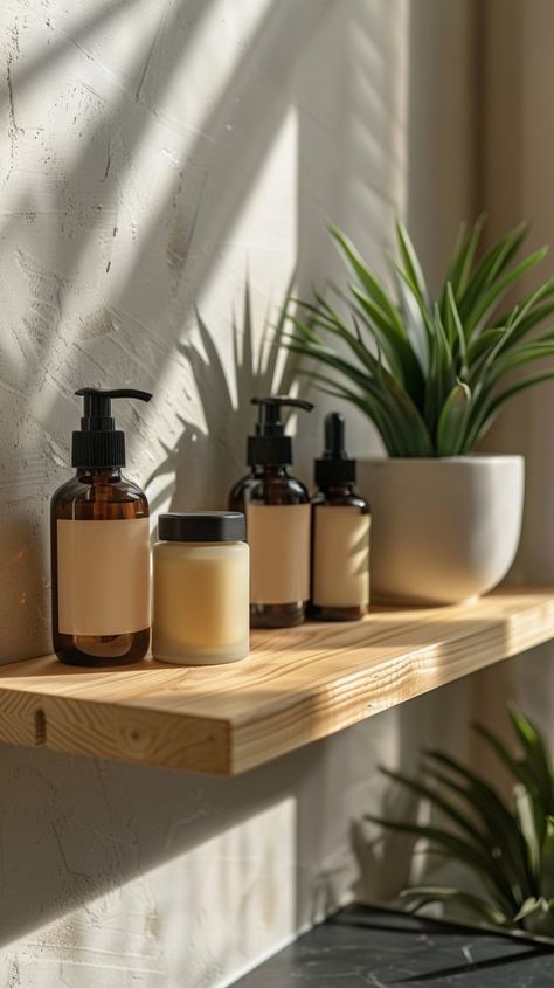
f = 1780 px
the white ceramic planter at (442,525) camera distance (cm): 136.3
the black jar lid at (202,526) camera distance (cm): 113.5
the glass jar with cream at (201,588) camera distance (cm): 113.1
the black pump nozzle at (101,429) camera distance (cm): 113.5
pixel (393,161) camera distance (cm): 156.7
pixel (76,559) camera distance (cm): 112.2
